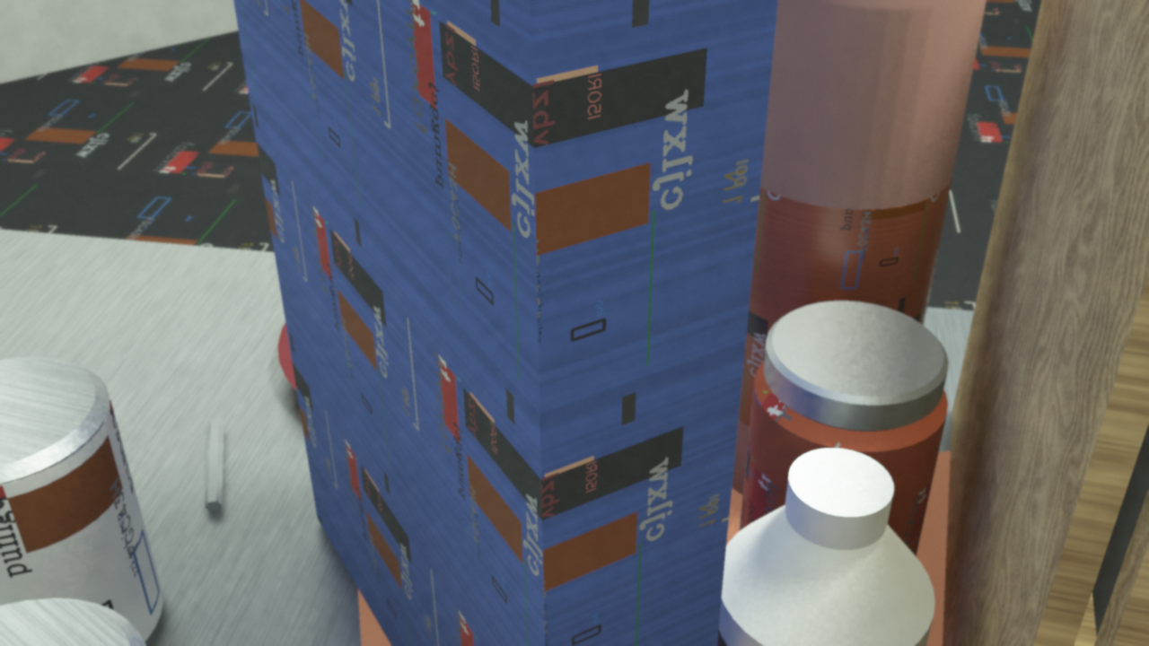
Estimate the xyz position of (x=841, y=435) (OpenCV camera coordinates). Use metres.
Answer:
(0.092, 0.039, 0.413)

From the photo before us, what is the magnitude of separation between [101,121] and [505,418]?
93.04 inches

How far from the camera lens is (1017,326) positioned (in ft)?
1.308

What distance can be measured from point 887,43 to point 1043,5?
10.2 cm

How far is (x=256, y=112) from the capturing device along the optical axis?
0.421m

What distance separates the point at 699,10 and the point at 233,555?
0.369 metres

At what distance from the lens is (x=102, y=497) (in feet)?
1.414

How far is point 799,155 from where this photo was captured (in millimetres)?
447

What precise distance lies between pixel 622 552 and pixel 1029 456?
117 mm

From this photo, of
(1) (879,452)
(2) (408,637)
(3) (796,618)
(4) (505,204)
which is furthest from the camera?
(2) (408,637)

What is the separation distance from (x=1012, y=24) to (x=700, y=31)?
2.909 m

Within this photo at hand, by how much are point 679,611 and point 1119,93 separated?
17.4cm

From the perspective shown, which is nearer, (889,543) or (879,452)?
(889,543)

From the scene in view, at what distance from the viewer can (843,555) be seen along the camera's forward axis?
34.6 cm

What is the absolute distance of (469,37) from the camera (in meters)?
0.244

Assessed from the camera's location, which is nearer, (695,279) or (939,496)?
(695,279)

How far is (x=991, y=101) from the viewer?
8.176 ft

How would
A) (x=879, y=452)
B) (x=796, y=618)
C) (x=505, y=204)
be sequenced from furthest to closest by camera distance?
(x=879, y=452) > (x=796, y=618) > (x=505, y=204)

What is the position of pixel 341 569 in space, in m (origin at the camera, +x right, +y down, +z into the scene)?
(-0.100, 0.105, 0.512)

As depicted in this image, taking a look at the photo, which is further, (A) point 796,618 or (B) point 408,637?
(B) point 408,637

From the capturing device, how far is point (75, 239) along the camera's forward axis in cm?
75.0

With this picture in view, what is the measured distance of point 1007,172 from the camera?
511 millimetres

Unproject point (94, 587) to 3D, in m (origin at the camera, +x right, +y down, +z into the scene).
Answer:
(-0.176, 0.097, 0.440)
